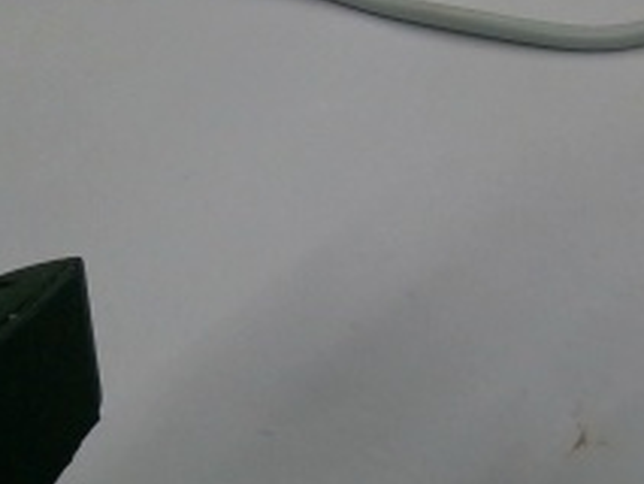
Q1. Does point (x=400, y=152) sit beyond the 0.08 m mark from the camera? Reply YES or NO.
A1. YES.

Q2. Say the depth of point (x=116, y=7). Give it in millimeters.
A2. ~267 mm.

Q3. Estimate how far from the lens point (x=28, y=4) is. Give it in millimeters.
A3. ~281 mm.

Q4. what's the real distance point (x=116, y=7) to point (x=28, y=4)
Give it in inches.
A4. ~1.7 in.

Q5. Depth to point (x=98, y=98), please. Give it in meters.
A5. ~0.244 m.

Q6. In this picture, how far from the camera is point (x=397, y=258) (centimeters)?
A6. ~18.3 cm.

